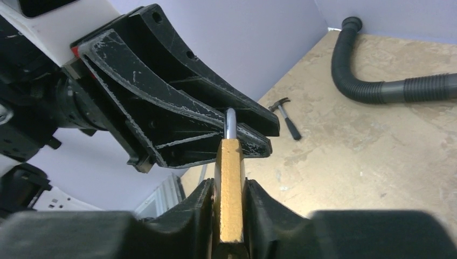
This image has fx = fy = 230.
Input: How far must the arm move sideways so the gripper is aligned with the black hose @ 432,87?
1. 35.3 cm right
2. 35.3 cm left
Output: 1
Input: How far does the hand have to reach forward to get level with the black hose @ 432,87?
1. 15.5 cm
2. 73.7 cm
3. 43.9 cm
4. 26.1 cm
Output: 4
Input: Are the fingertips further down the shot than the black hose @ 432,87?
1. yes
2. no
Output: 1
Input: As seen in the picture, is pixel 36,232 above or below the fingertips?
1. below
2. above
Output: 1
